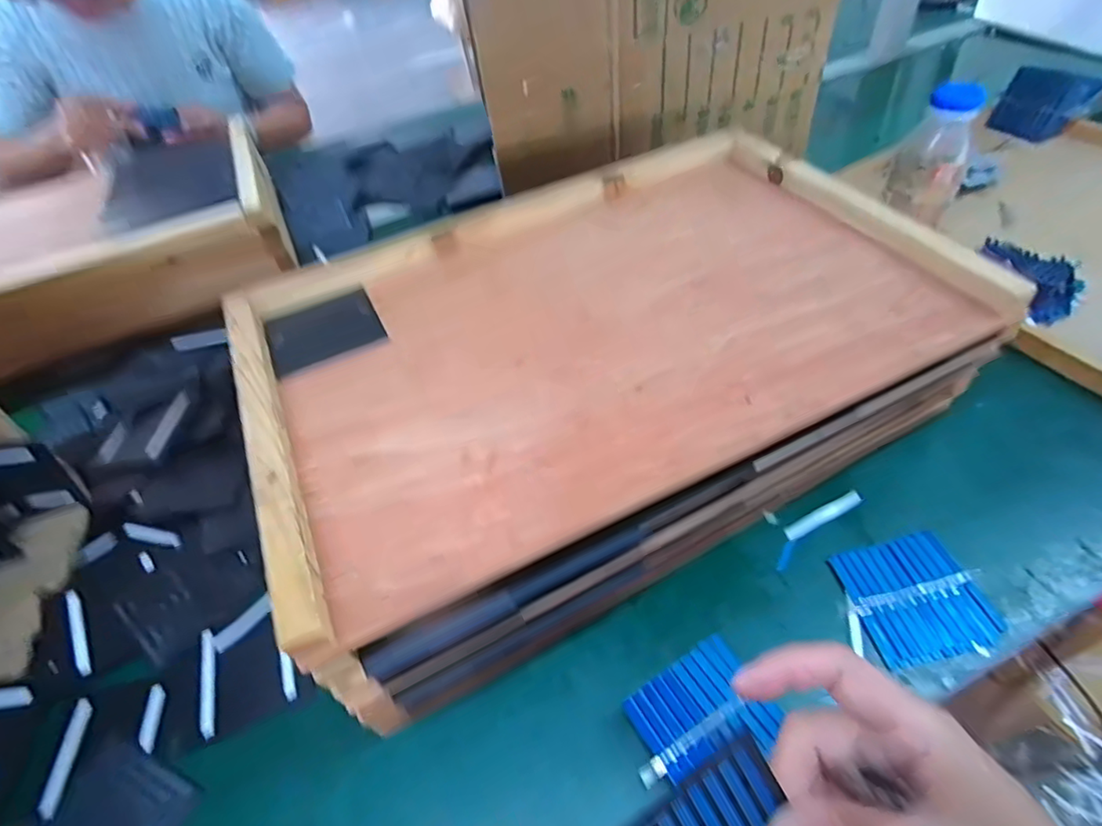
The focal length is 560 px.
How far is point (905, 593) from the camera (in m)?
0.354
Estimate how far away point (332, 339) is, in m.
0.418
